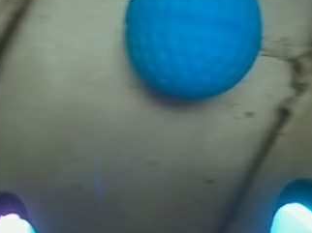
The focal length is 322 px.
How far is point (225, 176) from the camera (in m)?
0.113
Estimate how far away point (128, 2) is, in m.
0.113
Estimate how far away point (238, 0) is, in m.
0.094
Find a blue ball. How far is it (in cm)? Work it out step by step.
Pixel: (194, 27)
Edges: (125, 29), (262, 29)
Apparent span = 262 - 125 = 137 px
Physical span ≈ 4.2 cm
Distance from the camera = focal length · physical span / apparent span = 322 · 4.2 / 137 = 9.9 cm
